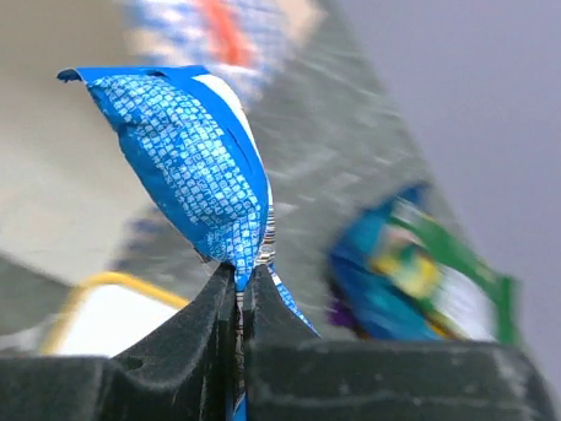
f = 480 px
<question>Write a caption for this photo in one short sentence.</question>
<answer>A black gripper pinches a crumpled blue and white patterned item above a blurry grey surface.</answer>
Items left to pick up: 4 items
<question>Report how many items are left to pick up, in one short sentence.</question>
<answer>There are 4 items left to pick up.</answer>
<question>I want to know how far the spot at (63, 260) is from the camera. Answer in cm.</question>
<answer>38.5 cm.</answer>
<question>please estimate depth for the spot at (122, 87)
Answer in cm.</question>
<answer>12.8 cm.</answer>
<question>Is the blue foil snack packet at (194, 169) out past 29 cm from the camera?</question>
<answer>No.</answer>
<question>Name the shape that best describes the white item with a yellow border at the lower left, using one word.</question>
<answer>Rectangular</answer>
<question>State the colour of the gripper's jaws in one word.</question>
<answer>Black</answer>
